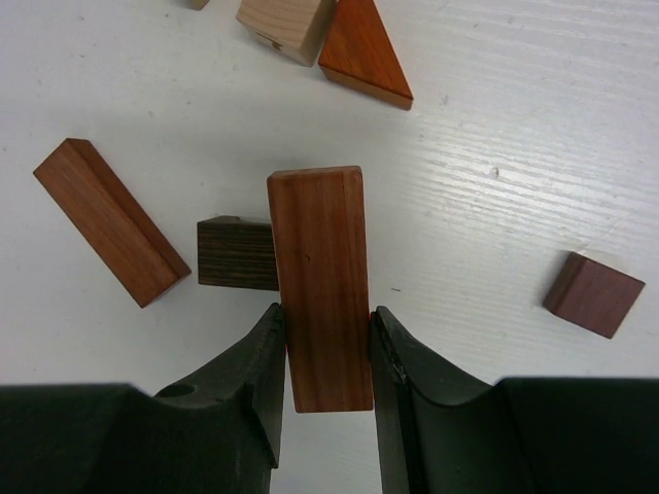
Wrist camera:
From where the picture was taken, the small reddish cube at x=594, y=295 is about 18 cm away.
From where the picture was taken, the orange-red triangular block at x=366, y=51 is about 16 cm away.
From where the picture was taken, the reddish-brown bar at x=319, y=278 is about 13 cm away.
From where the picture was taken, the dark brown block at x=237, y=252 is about 18 cm away.
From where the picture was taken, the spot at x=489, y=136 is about 18 cm away.
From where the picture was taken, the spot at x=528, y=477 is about 3 cm away.
